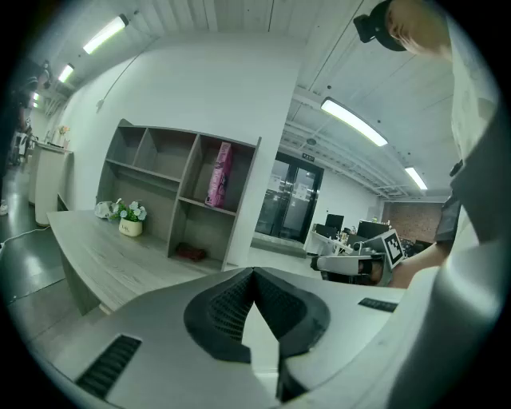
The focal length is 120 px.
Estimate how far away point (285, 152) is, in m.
3.28
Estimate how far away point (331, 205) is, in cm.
346.3
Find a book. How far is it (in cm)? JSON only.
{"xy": [219, 175], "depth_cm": 41.6}
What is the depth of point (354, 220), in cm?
356.7
